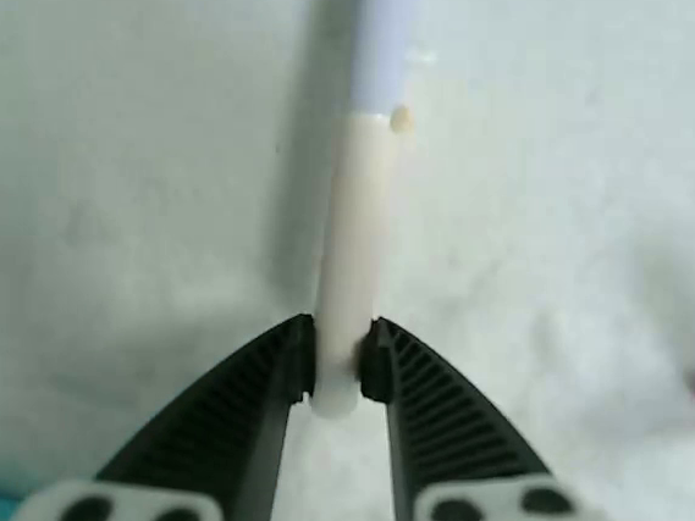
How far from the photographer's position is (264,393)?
10.7 centimetres

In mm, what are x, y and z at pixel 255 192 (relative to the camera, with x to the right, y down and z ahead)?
(-26, -20, 158)

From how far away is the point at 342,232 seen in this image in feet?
0.428

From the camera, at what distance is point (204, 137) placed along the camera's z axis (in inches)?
6.10

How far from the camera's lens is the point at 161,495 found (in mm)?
76

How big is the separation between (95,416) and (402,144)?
132 millimetres

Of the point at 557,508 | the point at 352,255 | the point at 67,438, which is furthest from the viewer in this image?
the point at 67,438

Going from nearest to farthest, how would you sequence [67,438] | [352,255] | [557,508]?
1. [557,508]
2. [352,255]
3. [67,438]

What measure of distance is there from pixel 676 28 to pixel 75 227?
173 mm

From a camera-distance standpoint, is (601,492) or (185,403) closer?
(185,403)

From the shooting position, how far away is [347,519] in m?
0.186

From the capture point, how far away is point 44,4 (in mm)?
150

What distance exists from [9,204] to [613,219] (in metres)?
0.175

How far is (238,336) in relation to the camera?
6.74 inches

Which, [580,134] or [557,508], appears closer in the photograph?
[557,508]

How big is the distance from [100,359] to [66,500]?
11.0 cm

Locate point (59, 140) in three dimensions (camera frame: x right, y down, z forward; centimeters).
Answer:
(-8.3, -3.5, 15.9)

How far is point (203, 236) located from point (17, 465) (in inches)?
4.21

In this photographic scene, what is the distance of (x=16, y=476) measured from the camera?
7.48 inches

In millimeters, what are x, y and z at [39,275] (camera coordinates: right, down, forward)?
(-95, 4, 171)

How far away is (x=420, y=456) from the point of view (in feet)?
0.304

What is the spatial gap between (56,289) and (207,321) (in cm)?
4.8

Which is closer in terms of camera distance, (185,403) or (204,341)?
(185,403)
